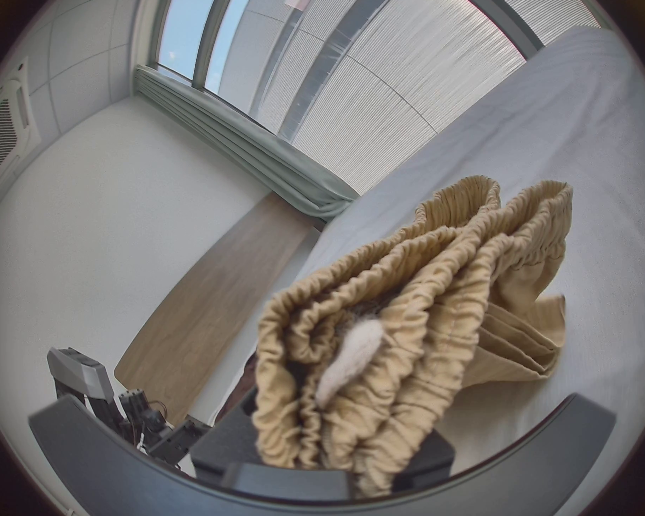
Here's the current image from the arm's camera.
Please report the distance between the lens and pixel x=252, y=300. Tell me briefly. Its depth is about 90.1 centimeters.
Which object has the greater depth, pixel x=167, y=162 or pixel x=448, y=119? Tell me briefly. Probably pixel x=167, y=162.
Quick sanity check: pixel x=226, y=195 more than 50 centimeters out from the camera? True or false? true
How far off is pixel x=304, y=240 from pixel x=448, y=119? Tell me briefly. Roughly 109.5 centimeters in a straight line.
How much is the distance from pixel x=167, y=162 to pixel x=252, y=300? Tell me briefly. About 114.6 centimeters, straight-line.
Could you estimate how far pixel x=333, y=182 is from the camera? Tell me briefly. 111.4 centimeters.
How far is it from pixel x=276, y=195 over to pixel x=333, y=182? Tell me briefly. Around 42.1 centimeters, point to point.
